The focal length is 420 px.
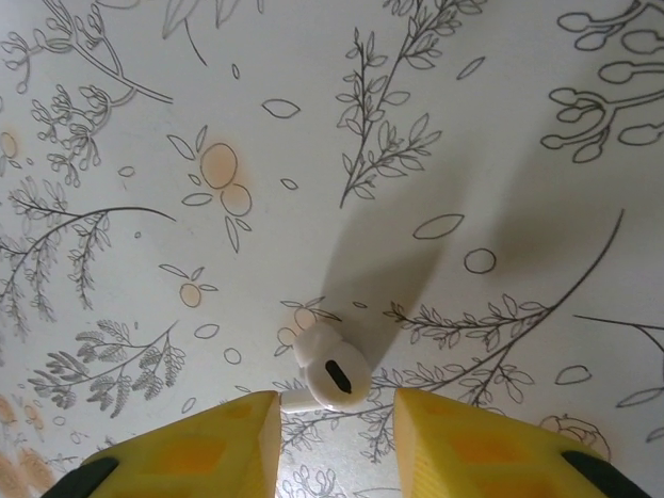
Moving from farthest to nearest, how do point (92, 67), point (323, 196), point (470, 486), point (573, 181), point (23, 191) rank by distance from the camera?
point (23, 191) > point (92, 67) > point (323, 196) > point (573, 181) > point (470, 486)

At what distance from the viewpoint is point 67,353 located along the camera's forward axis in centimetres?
16.9

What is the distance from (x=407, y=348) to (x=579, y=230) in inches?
1.79

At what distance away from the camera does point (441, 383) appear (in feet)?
0.33

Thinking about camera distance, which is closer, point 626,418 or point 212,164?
point 626,418

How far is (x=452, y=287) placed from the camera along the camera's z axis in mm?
91

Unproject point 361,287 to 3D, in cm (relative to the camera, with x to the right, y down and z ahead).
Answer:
(0.7, 0.9, 10.1)

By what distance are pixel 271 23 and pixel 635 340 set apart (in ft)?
0.33

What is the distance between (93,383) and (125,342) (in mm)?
35

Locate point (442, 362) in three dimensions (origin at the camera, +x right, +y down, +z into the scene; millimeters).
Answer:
(26, 27, 97)

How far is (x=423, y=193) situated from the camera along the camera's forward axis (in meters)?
0.09

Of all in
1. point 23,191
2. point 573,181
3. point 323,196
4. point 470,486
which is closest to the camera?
point 470,486

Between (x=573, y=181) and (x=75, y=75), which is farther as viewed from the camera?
(x=75, y=75)

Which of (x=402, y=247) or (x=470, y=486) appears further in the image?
(x=402, y=247)

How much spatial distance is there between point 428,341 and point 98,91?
0.12m

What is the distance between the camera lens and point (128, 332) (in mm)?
147

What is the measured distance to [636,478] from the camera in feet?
0.28

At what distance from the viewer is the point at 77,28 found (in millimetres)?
117

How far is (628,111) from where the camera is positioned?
7.0 centimetres

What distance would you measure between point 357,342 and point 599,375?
0.174ft

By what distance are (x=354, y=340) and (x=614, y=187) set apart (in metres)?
0.07

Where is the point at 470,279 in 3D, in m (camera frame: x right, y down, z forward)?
(0.030, 0.007, 0.089)

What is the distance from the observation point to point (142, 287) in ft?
0.45
